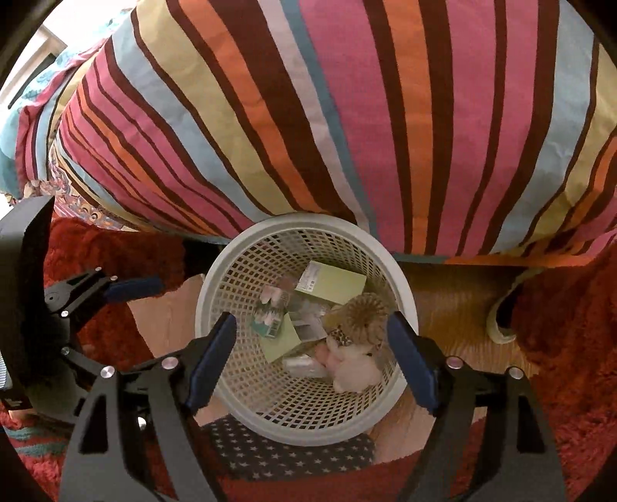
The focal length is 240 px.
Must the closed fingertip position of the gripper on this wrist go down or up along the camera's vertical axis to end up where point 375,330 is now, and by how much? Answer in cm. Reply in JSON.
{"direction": "down", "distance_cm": 4.6}

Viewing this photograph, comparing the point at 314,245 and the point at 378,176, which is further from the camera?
the point at 314,245

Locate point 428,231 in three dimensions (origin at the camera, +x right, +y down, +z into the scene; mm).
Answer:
(109, -24, 209)

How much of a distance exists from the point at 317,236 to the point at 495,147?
185 mm

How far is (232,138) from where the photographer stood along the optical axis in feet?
0.498

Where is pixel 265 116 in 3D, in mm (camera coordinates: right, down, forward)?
(-30, -88, 130)

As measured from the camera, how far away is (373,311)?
0.848 ft

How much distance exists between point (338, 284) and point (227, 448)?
243mm

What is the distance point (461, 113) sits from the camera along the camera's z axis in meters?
0.095

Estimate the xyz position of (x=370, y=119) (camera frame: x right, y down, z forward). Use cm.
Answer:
(3.3, -7.8, 11.9)

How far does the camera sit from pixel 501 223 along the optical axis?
163 millimetres

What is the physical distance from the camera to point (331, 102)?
11.4 cm

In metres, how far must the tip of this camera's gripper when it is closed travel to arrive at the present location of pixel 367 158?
0.108

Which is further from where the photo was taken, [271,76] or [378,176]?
[378,176]

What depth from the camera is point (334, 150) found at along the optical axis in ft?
0.482

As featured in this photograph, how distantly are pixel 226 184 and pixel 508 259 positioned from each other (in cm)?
32.5

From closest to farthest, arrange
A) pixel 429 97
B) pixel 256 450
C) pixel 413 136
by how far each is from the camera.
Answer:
pixel 429 97
pixel 413 136
pixel 256 450

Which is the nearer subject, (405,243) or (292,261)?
(405,243)

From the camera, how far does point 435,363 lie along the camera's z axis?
2.90 inches

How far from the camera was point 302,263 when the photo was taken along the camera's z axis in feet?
1.053

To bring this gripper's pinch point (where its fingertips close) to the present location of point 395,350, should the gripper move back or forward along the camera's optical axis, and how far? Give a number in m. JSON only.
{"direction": "back", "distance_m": 0.028}

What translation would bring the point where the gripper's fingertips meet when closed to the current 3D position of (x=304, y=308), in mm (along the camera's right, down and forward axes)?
(-14, 32, 182)

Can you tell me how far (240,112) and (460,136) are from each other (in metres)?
0.137

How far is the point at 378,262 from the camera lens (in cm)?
21.0

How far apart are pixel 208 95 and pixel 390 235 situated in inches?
7.98

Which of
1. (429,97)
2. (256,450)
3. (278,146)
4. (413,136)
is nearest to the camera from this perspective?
(429,97)

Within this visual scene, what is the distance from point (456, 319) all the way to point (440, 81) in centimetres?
34.0
